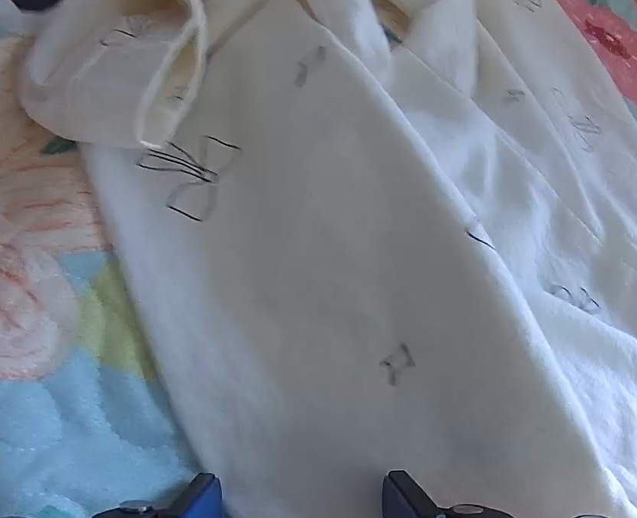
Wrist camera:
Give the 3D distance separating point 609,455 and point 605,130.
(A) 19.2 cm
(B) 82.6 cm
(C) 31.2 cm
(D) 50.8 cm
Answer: A
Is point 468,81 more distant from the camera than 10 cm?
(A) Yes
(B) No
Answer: A
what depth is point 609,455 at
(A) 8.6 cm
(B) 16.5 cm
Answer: B
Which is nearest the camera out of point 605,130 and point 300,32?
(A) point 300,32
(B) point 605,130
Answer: A
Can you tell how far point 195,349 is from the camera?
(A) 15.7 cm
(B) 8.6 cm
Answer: A
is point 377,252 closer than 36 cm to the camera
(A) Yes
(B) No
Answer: A
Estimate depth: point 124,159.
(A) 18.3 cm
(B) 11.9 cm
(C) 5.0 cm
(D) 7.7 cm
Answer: A
